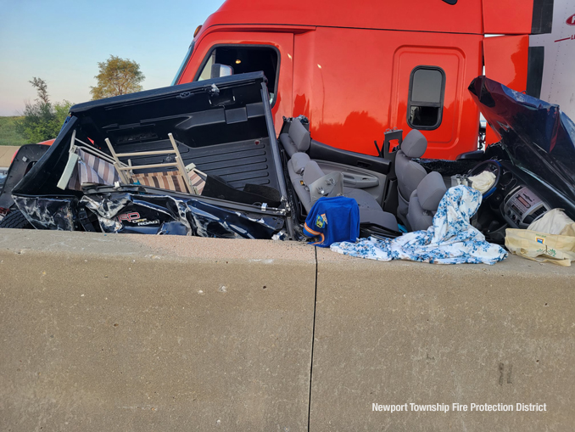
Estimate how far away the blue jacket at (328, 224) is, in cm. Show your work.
Edges: (304, 221), (359, 221)
Physical span ~ 32.2 cm
Span in the image = 359 - 304 = 55 px
Focal length ~ 380 px
Distance = focal length * physical span / span in the image = 380 * 32.2 / 55 = 222.5 cm
